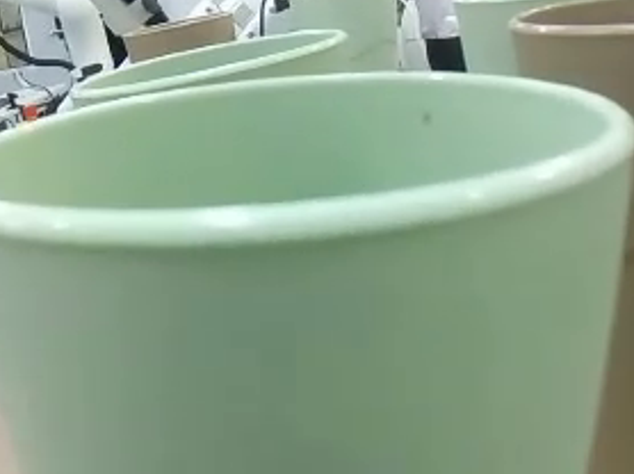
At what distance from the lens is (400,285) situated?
0.061m

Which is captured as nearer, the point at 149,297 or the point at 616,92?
the point at 149,297

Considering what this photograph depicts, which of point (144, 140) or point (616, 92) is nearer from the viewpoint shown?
point (144, 140)

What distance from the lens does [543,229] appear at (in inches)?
2.56

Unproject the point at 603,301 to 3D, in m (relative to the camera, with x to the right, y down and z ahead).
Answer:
(0.028, 0.006, 0.076)

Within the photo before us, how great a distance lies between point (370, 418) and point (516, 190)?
0.021m

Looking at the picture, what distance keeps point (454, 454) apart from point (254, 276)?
0.082 feet

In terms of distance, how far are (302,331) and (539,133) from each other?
0.055 metres

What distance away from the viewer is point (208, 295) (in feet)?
0.196

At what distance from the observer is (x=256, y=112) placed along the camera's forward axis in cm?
12.4

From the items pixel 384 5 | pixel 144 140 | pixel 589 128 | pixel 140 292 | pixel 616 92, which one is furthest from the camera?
pixel 384 5

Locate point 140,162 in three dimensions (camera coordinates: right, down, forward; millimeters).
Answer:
(-26, -11, 118)

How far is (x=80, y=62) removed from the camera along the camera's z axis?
2.205 metres

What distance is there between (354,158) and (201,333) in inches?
2.69

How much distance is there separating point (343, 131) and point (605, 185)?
6.0cm

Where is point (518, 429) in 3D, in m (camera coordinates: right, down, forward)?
(0.019, 0.018, 0.072)

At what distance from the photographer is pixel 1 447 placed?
1.178ft

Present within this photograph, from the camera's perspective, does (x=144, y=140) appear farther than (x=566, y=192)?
Yes

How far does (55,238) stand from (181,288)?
0.44 inches

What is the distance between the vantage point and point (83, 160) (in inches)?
4.36

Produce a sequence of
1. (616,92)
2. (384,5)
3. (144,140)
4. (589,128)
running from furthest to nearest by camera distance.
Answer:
(384,5)
(616,92)
(144,140)
(589,128)

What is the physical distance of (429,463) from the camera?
0.223 ft

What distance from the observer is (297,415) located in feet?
0.209
